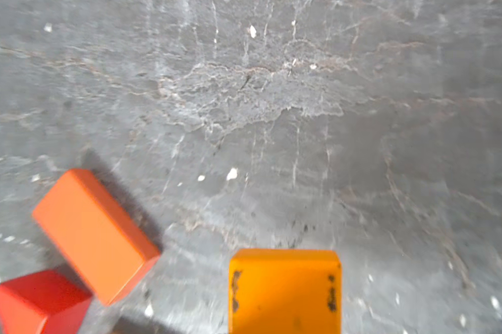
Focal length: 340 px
[request] Suppose you trimmed away the right half of the picture. Would most of the red block at pixel [37, 305] remain?
[reply] Yes
[request] Hit the red block at pixel [37, 305] sideways toward the farthest side edge of the frame. Which way is that, right or left?
[reply] Right
[request] Which is nearer the left edge of the frame, the yellow bar or the red-orange block at pixel [111, 253]?
[reply] The red-orange block
[request] Judging sizes from this photo as if everything were the same distance away, would you overestimate or underestimate the size of the yellow bar relative to the red block at pixel [37, 305]?
[reply] Overestimate
[request] Nudge the yellow bar a little rightward in the picture: are the red-orange block at pixel [111, 253] and the yellow bar then closer together or further apart?
[reply] Further apart
[request] If you scatter-plot the objects' pixel coordinates on matplotlib's default y-up axes without inverting them, which of the red-orange block at pixel [111, 253] or the red block at pixel [37, 305] is plotted higher?
[reply] The red block
